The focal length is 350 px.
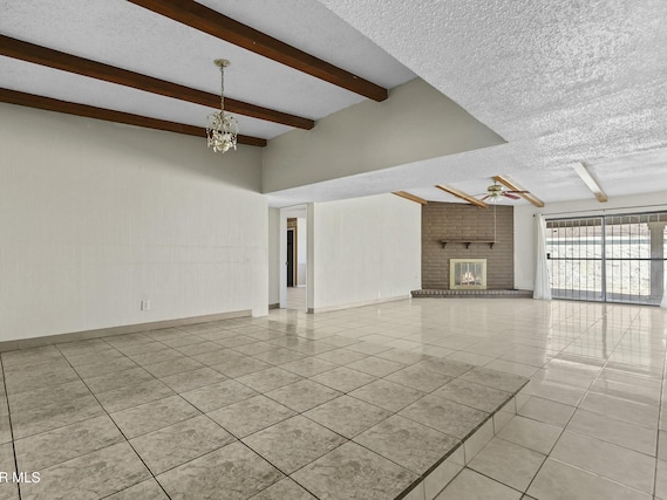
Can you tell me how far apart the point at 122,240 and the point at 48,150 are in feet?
4.29

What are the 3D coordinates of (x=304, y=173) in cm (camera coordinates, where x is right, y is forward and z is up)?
(-43, 522, 112)

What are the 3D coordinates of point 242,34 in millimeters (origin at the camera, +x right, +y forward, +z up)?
(-699, 2709, 1648)

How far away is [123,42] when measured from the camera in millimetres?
3006

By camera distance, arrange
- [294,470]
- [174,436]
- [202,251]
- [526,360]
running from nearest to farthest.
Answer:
[294,470], [174,436], [526,360], [202,251]

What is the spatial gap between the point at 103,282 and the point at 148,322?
80 cm

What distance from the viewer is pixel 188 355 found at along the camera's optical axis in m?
3.77

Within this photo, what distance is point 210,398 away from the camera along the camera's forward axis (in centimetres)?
265

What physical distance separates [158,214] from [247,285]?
180 cm

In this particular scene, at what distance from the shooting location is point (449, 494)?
1745 millimetres

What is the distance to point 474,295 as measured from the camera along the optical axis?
953 centimetres

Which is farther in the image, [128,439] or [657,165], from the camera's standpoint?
[657,165]

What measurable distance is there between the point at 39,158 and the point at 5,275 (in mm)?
1386

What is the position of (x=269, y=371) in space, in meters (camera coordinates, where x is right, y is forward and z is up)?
(-0.59, 3.24, -1.12)

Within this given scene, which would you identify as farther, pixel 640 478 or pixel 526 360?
pixel 526 360

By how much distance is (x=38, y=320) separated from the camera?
4.14 meters

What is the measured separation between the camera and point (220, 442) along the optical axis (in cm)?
204

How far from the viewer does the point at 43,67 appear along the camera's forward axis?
3367mm

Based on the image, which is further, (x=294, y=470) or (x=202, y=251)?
(x=202, y=251)

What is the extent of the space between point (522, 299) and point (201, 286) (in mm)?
8110

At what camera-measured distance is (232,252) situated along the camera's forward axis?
583 centimetres

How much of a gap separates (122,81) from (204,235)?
2.50m

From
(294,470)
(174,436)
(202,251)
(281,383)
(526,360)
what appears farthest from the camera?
(202,251)
